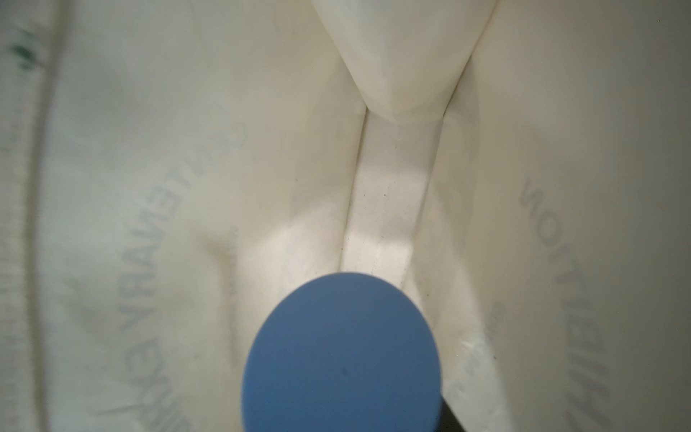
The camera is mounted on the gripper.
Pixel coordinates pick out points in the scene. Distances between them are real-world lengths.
Question: distance between pixel <370, 374> and pixel <305, 411>?
Answer: roughly 16 mm

Question: Depth to pixel <305, 411>, please.
Answer: roughly 53 mm

Question: Are the camera and pixel <370, 374> less than 100 mm apart?
Answer: yes

